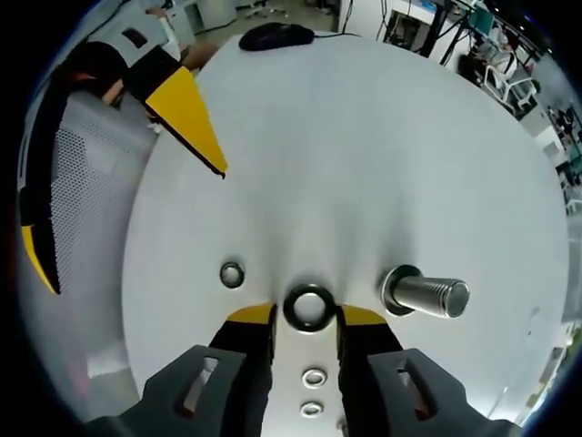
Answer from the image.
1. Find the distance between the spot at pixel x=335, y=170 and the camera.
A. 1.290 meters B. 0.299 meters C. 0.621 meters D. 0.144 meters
D. 0.144 meters
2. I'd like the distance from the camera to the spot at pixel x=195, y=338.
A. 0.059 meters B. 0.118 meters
B. 0.118 meters
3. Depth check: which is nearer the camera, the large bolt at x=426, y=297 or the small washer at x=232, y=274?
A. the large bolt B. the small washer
A. the large bolt
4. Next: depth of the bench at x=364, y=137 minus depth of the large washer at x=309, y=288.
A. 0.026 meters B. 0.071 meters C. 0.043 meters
A. 0.026 meters
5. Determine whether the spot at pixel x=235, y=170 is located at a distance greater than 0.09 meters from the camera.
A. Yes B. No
A. Yes
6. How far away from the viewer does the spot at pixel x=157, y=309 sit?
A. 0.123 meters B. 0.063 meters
A. 0.123 meters
